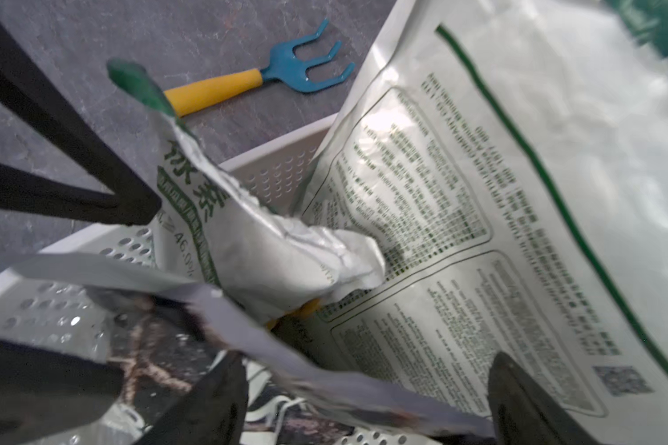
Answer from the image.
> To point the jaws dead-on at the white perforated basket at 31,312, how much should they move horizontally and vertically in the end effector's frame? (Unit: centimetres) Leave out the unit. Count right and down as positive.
-20.9, 5.3
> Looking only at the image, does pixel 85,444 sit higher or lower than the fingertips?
lower
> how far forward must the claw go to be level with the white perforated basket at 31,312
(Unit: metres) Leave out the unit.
0.074
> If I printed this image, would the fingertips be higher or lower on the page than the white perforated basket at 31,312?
lower
